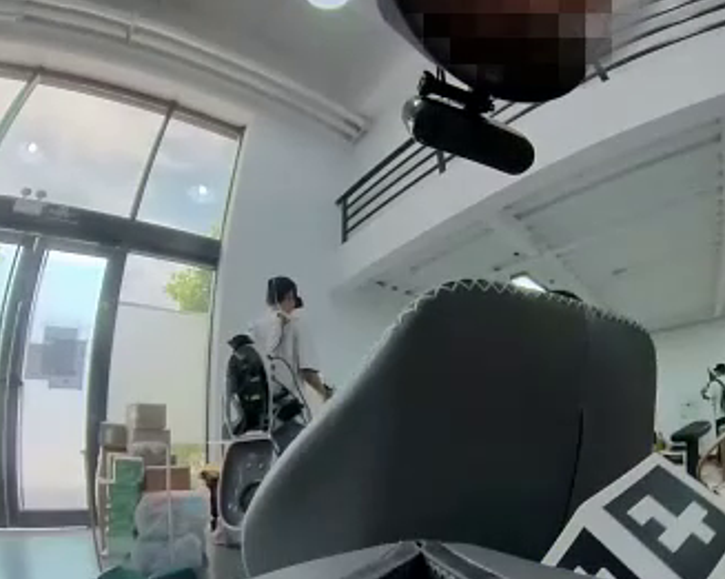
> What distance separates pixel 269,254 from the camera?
3.71 m
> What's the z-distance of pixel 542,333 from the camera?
0.20 m
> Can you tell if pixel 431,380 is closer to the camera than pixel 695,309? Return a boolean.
True
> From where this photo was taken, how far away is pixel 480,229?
3.37 m
